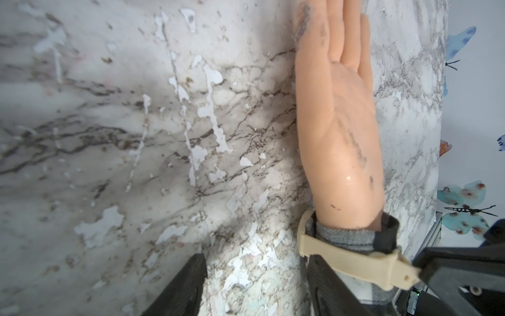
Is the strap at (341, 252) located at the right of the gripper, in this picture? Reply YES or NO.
YES
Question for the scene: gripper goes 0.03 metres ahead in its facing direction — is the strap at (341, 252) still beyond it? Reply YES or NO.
NO
